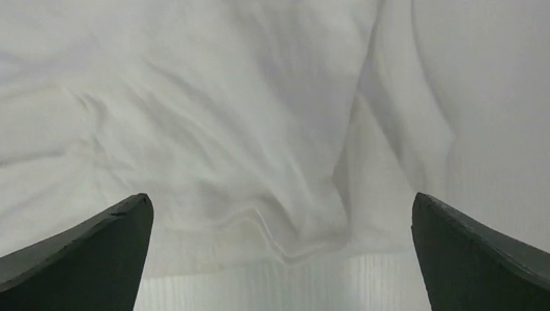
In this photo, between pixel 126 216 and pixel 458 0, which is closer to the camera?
pixel 126 216

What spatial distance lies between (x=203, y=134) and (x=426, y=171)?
15.0cm

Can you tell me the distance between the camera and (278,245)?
0.983ft

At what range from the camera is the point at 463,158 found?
28.8cm

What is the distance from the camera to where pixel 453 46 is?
11.37 inches

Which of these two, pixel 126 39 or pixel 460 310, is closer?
pixel 460 310

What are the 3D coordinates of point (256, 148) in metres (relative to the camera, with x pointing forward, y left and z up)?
(0.301, 0.012, 0.005)

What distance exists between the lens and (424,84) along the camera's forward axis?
11.44 inches

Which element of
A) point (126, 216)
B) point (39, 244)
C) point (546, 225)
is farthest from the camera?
point (546, 225)

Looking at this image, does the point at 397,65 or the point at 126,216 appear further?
the point at 397,65

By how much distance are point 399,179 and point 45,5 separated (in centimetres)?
27.4

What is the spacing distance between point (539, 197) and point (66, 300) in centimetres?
28.6

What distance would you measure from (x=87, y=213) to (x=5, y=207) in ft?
0.199

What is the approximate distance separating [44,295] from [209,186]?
8.66 inches

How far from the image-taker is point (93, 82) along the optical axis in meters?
0.313

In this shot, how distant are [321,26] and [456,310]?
225 millimetres

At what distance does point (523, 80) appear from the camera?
28.4 cm

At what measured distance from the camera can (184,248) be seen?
306 mm

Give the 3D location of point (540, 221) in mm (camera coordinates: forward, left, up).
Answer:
(283, -171, -42)

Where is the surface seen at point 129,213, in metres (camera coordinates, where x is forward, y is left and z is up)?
(0.128, 0.041, -0.016)

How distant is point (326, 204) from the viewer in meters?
0.296

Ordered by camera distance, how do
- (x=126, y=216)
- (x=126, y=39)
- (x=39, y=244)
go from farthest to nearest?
1. (x=126, y=39)
2. (x=126, y=216)
3. (x=39, y=244)

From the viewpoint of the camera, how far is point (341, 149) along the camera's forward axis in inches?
11.64
